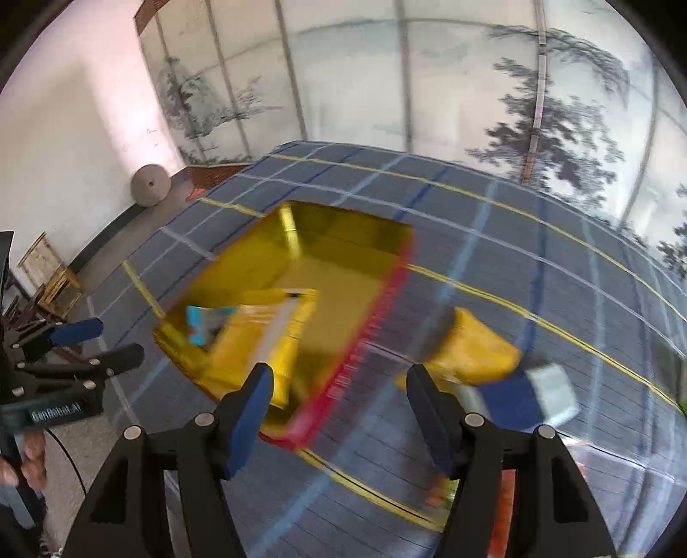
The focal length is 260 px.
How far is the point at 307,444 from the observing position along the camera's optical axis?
0.182 metres

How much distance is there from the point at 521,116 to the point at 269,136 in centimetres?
120.2

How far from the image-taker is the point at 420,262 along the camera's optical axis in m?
0.293

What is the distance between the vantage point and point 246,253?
297 millimetres

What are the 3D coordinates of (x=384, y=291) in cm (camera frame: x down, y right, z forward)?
(-0.4, 3.8, 21.5)

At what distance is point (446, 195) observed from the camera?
386 mm

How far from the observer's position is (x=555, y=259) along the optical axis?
10.66 inches

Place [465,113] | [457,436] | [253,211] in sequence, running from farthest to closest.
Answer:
1. [465,113]
2. [253,211]
3. [457,436]

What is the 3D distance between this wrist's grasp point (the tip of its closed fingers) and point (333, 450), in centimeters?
9.4

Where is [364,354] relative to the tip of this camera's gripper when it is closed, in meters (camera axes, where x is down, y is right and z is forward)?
(0.014, 0.022, 0.100)

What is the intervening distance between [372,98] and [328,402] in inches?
42.62

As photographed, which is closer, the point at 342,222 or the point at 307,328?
the point at 307,328

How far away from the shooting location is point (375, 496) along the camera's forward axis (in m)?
0.150

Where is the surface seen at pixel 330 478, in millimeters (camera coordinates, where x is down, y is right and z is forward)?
(135, -6, 163)

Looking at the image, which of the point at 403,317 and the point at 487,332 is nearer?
the point at 487,332

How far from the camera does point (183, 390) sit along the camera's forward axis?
221 mm

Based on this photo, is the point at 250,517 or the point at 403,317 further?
the point at 403,317

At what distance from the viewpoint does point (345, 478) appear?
16.2 centimetres

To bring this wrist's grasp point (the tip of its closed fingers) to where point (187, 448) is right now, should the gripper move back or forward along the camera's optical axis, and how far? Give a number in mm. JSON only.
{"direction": "back", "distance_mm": 73}

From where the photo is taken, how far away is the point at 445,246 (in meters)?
0.307

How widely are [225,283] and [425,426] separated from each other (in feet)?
0.865

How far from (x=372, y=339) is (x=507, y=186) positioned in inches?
16.67

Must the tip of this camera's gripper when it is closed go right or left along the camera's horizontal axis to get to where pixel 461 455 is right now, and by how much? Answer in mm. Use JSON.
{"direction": "right", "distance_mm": 34}

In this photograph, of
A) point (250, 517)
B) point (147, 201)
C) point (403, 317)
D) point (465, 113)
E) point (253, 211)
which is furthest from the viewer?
point (147, 201)

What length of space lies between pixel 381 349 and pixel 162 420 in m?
0.228

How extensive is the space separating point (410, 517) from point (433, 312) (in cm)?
18.7

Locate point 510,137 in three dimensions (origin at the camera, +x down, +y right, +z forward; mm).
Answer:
(-544, 589, 636)
